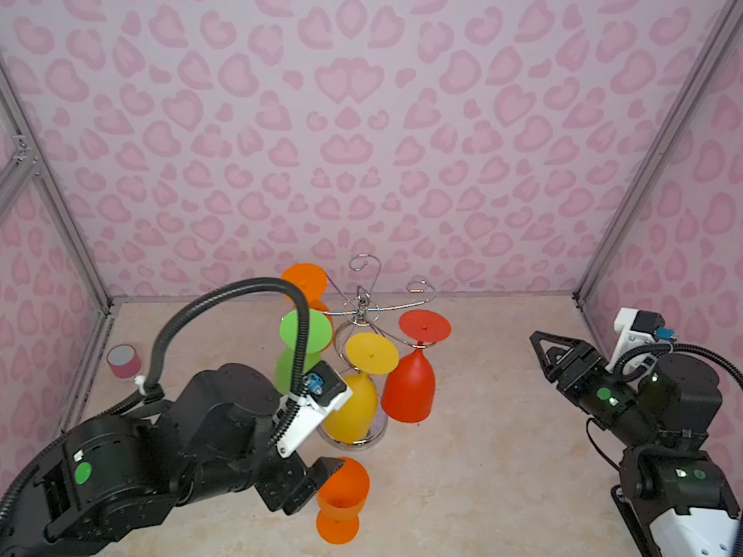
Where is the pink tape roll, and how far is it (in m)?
(124, 362), 1.043 m
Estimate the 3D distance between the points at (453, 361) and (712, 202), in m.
0.536
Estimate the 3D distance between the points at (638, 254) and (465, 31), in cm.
60.0
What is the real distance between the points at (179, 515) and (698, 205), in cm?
108.1
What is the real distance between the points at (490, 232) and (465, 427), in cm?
44.6
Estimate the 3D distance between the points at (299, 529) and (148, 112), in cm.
79.6
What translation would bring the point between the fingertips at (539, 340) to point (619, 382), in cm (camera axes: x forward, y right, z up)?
-10.0, 5.3, -5.1
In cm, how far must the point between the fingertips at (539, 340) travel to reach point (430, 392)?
17.9
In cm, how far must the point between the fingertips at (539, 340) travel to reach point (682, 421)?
22.4
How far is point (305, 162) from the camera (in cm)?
100.1
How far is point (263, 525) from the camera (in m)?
0.884
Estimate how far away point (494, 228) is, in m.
1.117
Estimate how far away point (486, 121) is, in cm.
94.3
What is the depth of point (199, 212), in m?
1.085
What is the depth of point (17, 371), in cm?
94.0
